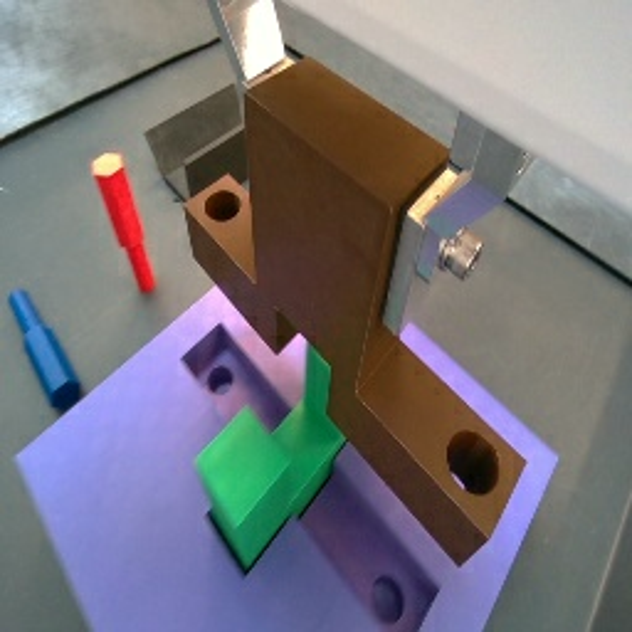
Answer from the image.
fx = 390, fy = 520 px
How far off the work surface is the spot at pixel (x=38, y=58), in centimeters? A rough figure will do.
4
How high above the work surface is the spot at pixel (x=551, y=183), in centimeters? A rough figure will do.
3
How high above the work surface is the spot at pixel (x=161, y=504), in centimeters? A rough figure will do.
5
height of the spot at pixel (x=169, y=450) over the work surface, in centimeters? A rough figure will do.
5
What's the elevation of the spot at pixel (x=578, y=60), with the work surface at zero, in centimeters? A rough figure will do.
25
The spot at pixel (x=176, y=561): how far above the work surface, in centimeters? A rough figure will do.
5
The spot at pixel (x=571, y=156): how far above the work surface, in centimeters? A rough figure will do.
24
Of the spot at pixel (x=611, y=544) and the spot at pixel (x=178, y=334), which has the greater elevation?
spot at pixel (x=178, y=334)
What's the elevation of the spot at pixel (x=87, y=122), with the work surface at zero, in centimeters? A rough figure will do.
0
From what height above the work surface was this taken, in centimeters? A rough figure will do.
27
